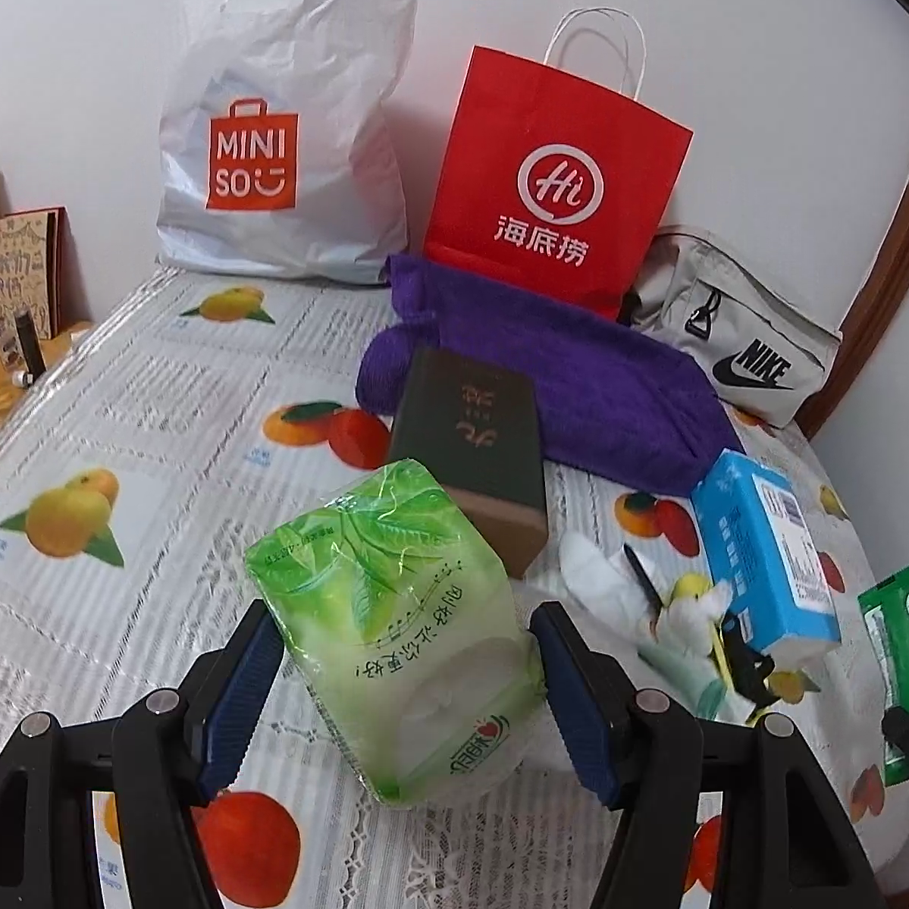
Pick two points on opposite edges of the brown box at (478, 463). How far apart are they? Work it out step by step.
Physical size ≈ 7.8 cm
Opposite edges: (391, 436), (544, 484)
Size in the image = √((544 − 391)² + (484 − 436)²) = 160 px
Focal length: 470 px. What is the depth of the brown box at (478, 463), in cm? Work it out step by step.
Distance = focal length × physical size / size in the image = 470 × 7.8 / 160 = 22.9 cm
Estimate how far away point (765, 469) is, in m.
0.297
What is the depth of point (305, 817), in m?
0.155
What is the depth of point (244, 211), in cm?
33.5
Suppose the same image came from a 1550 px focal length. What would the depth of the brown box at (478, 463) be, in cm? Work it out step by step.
Distance = focal length × physical size / size in the image = 1550 × 7.8 / 160 = 75.6 cm
